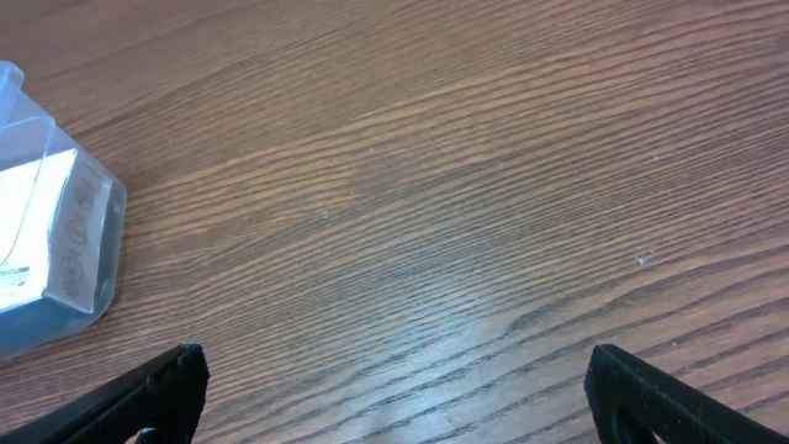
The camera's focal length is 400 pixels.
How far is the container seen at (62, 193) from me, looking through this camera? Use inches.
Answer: 9.1
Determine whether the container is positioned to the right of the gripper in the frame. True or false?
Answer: False
